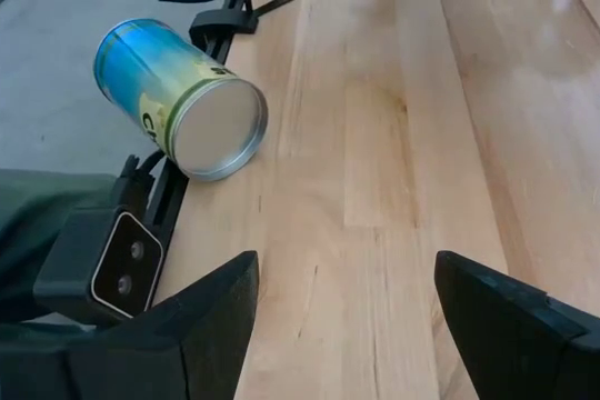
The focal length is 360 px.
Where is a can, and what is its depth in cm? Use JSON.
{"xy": [196, 107], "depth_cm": 19.7}
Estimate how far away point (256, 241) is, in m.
0.214
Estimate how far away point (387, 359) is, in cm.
17.7
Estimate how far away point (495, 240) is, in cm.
21.1
